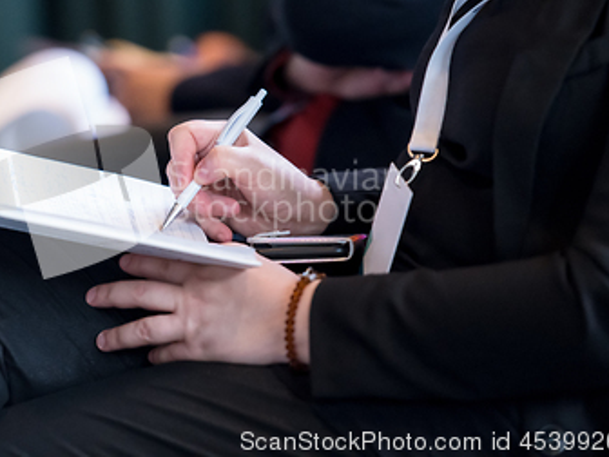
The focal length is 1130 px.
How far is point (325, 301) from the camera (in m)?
0.721
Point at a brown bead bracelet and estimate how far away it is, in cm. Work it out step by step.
Position in the image: (292, 312)
Endpoints: (292, 369), (309, 267)
Apparent size = √((309 − 292)² + (369 − 267)²) = 103 px
True size ≈ 7.0 cm
Depth = focal length × true size ÷ apparent size = 1130 × 7.0 ÷ 103 = 76.8 cm
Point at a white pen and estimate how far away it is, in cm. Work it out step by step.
Position in the image: (220, 142)
Endpoints: (162, 229), (263, 89)
Apparent size = √((263 − 162)² + (229 − 89)²) = 173 px
True size ≈ 13.1 cm
Depth = focal length × true size ÷ apparent size = 1130 × 13.1 ÷ 173 = 85.6 cm
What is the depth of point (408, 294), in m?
0.704
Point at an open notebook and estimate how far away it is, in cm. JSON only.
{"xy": [75, 207], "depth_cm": 80.6}
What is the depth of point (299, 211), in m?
0.909
